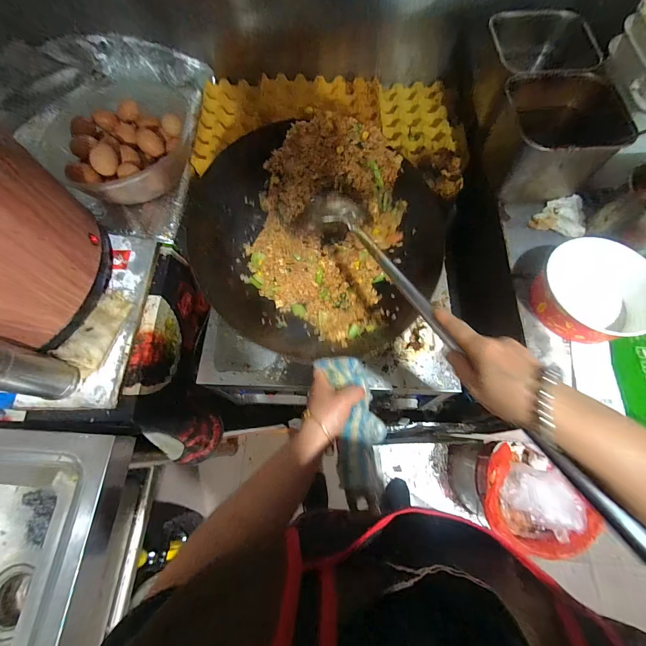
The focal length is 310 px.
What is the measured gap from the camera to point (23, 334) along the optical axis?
0.45m

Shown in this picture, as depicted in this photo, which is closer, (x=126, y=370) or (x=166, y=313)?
(x=126, y=370)

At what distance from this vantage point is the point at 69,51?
28.93 inches

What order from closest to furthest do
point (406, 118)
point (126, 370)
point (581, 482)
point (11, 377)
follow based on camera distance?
point (581, 482), point (11, 377), point (126, 370), point (406, 118)

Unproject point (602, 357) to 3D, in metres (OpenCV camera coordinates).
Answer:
(0.424, 0.052, 0.472)

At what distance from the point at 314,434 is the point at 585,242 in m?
0.52

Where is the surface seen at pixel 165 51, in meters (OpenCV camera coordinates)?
(-0.369, -0.635, 0.731)

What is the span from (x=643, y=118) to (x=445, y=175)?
31.5 cm

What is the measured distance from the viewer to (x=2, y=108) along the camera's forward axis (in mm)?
762

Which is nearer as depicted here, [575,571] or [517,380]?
[517,380]

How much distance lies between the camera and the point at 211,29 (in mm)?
718

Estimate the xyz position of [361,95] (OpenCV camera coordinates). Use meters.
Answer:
(0.091, -0.539, 0.738)

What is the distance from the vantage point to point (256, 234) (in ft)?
1.79

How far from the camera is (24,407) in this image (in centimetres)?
50.8

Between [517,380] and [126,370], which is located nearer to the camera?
[517,380]

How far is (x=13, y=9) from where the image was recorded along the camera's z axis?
72.3 cm

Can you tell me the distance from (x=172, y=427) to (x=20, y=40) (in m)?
1.00

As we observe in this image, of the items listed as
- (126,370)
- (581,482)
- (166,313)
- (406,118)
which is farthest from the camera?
(406,118)

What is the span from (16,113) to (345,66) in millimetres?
829

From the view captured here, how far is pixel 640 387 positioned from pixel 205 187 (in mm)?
696

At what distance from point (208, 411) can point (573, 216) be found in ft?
2.62

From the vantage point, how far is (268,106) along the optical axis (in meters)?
0.76

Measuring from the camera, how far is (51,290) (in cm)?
46.5
